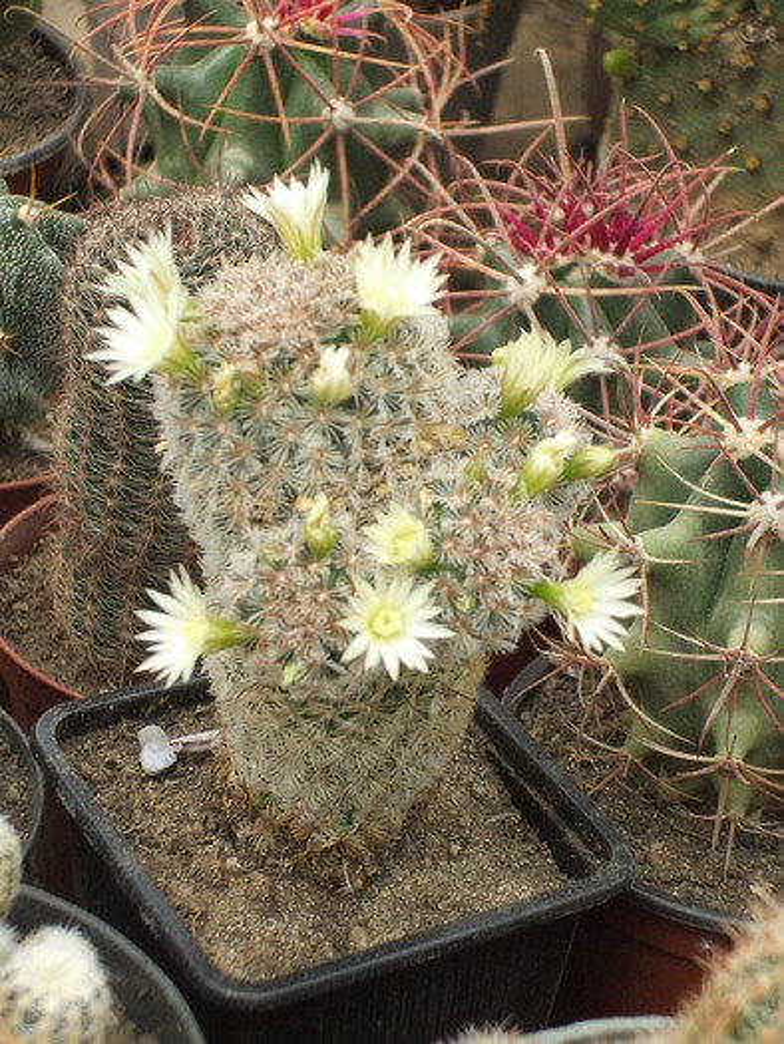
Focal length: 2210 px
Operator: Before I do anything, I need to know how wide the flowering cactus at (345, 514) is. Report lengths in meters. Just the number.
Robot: 0.081
